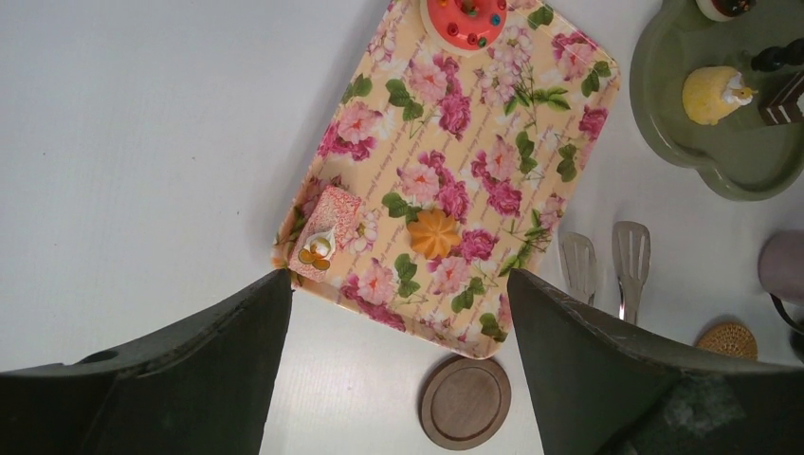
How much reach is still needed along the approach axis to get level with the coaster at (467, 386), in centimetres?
4.1 cm
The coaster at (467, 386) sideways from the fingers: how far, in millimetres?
58 mm to the right
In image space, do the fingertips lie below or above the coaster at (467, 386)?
Above
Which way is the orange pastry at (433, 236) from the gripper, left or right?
Right
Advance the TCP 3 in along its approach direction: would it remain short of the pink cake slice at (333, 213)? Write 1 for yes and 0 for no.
1
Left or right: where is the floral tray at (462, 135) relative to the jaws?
Right
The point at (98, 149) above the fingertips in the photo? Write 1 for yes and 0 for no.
1
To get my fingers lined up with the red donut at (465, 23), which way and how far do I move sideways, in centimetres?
4.7 cm to the right
